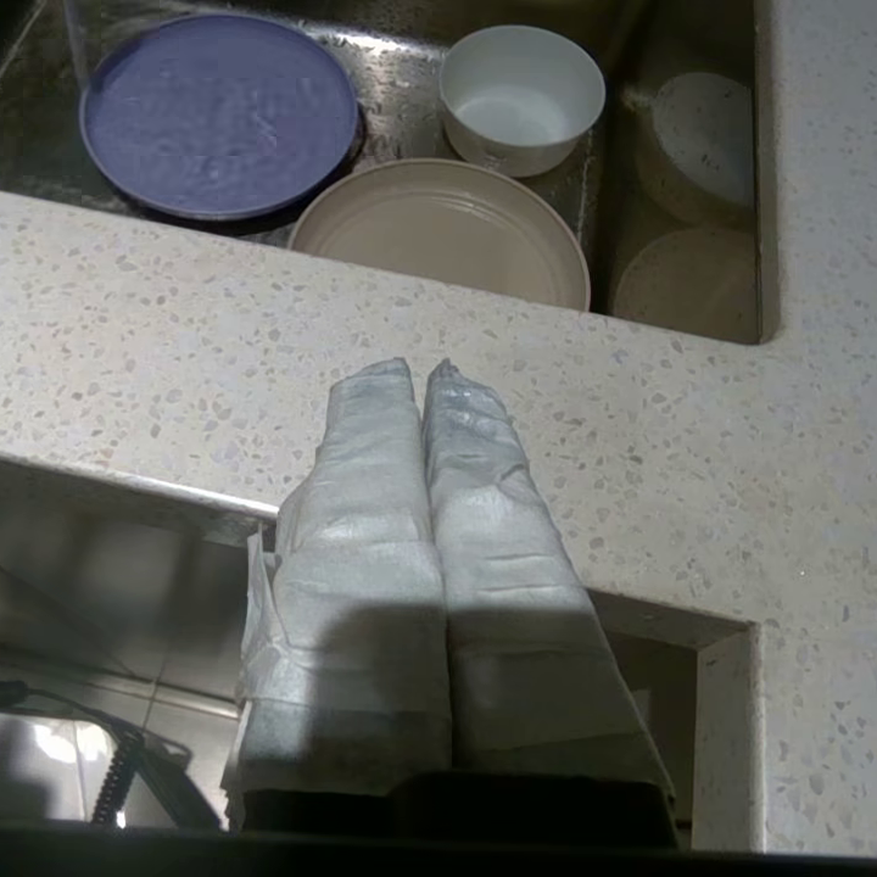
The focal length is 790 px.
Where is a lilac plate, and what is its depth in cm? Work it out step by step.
Position in the image: (221, 115)
Edges: (85, 148), (353, 87)
Span in pixels = sqrt((353 - 85)^2 + (148 - 87)^2) = 275 px
Physical span ≈ 20.2 cm
Depth = focal length * physical span / span in pixels = 790 * 20.2 / 275 = 58.0 cm
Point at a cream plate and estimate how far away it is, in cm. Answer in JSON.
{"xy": [440, 232], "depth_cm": 54.3}
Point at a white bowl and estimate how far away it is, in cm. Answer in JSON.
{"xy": [521, 98], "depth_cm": 59.9}
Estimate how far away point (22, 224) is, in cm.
27.6
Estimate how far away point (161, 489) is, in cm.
23.5
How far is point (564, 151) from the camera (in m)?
0.559
